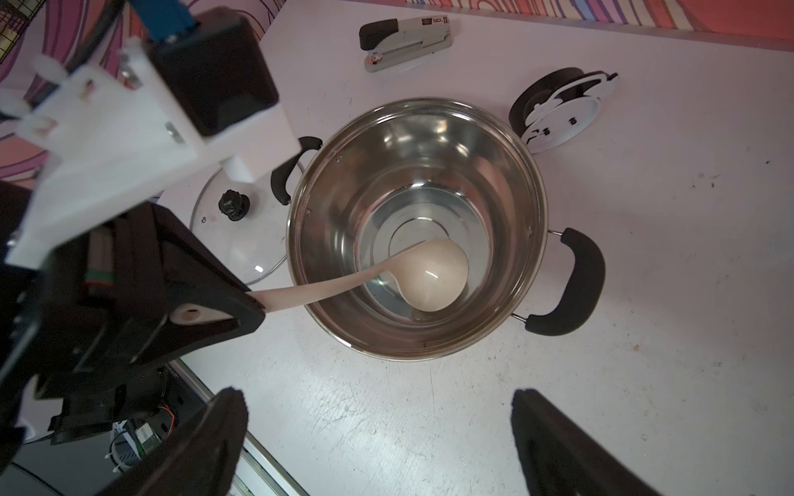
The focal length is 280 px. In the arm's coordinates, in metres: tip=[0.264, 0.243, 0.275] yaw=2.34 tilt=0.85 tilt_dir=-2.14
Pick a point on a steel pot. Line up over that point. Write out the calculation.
Steel pot: pixel (426, 169)
Going straight down, the gripper lands at: (441, 371)
Offset right in the image ~ -0.001 m
Offset up in the image ~ 0.239 m
Image right, in the arm's axes = (cos(yaw), sin(yaw)) = (cos(2.34), sin(2.34)) = (-0.696, 0.718)
Image up, in the arm's axes = (-sin(yaw), cos(yaw)) = (-0.718, -0.696)
Move = offset right * image right + offset up * image up = -0.001 * (-0.696, 0.718) + 0.239 * (-0.718, -0.696) = (-0.171, -0.167) m
New position = tip + move = (0.264, 0.243) + (-0.171, -0.167) = (0.093, 0.076) m
Length of the move = sqrt((-0.171)**2 + (-0.167)**2) = 0.239 m
Lined up already (within 0.02 m)? 0.239 >= 0.02, so no
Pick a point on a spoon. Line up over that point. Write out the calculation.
Spoon: pixel (428, 269)
Going straight down, the gripper lands at: (441, 371)
Offset right in the image ~ -0.005 m
Offset up in the image ~ 0.107 m
Image right, in the arm's axes = (cos(yaw), sin(yaw)) = (cos(2.34), sin(2.34)) = (-0.696, 0.718)
Image up, in the arm's axes = (-sin(yaw), cos(yaw)) = (-0.718, -0.696)
Move = offset right * image right + offset up * image up = -0.005 * (-0.696, 0.718) + 0.107 * (-0.718, -0.696) = (-0.073, -0.078) m
New position = tip + move = (0.264, 0.243) + (-0.073, -0.078) = (0.191, 0.165) m
Length of the move = sqrt((-0.073)**2 + (-0.078)**2) = 0.107 m
Lined up already (within 0.02 m)? 0.107 >= 0.02, so no
